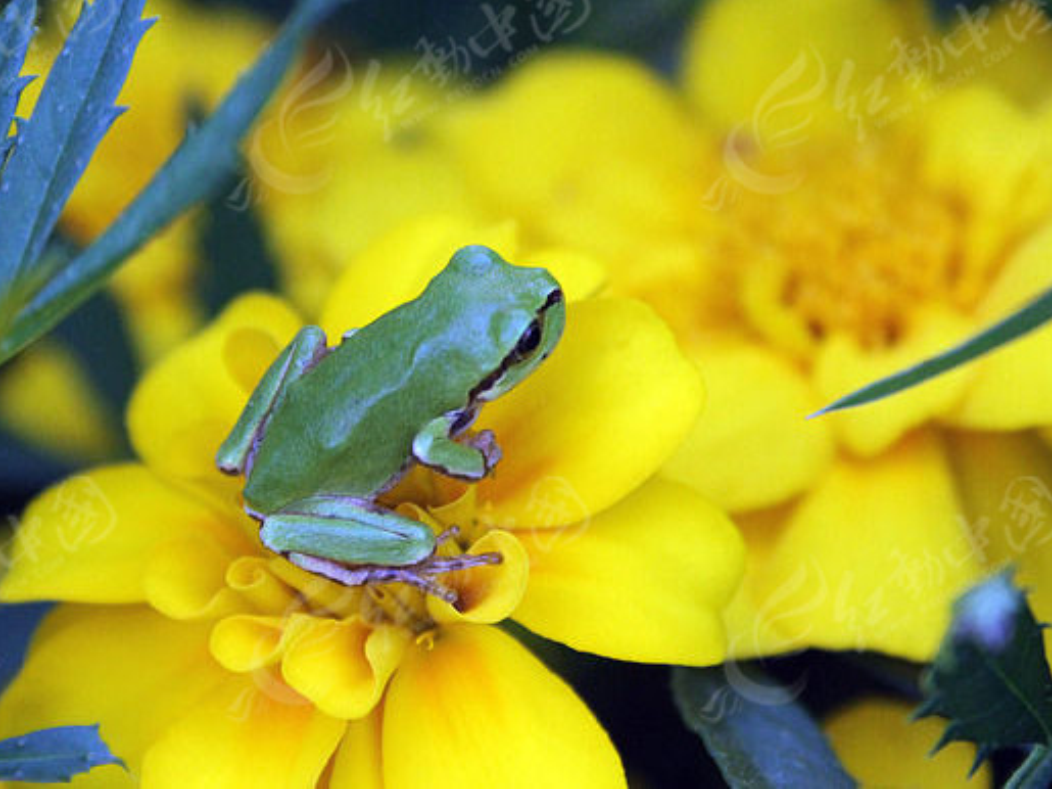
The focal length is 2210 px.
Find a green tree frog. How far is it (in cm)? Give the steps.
Pixel: (389, 418)
Opposite edges: (270, 548), (528, 270)
Size in pixels = sqrt((528 - 270)^2 + (548 - 270)^2) = 379 px
Actual size: about 3.0 cm
Distance from the camera = focal length * actual size / size in pixels = 2210 * 3.0 / 379 = 17.5 cm
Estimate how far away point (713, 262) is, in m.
0.20
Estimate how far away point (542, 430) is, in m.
0.17
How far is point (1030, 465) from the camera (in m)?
0.18
